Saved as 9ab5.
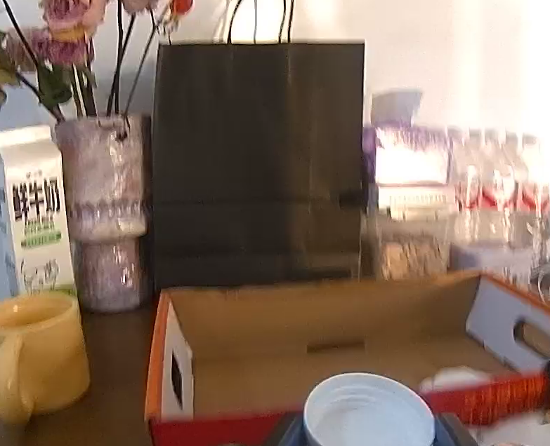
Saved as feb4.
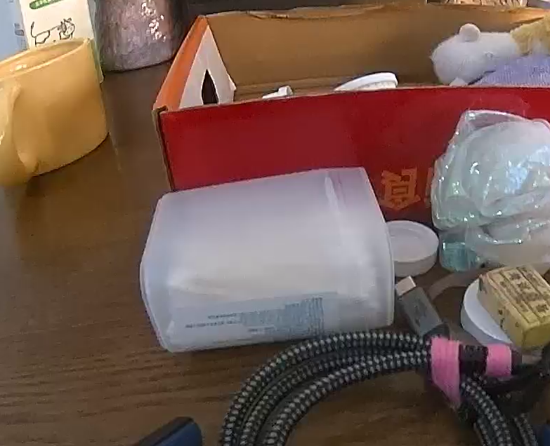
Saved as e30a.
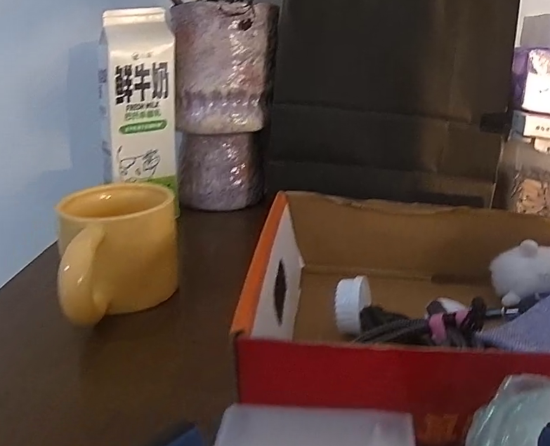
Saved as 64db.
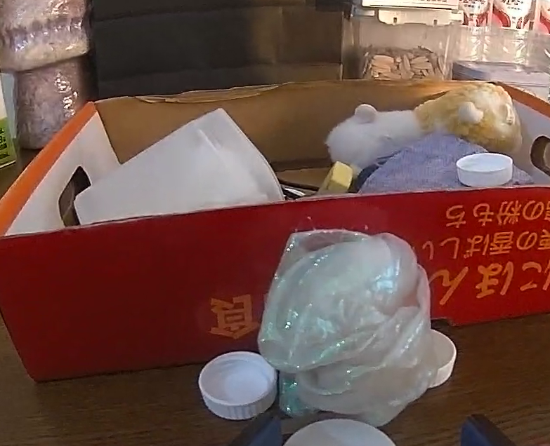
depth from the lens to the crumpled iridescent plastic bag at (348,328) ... 154 millimeters
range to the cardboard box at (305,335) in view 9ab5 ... 500 millimeters
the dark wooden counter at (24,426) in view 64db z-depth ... 187 millimeters
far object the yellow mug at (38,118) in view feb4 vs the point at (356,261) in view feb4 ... The yellow mug at (38,118) in view feb4
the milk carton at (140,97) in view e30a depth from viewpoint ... 526 millimeters
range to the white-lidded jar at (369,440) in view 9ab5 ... 125 millimeters
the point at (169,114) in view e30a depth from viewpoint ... 549 millimeters
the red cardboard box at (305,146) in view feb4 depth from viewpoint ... 206 millimeters
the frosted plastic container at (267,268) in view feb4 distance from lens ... 166 millimeters
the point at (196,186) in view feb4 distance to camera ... 213 millimeters
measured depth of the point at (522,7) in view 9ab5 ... 724 millimeters
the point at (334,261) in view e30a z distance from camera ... 445 millimeters
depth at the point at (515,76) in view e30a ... 506 millimeters
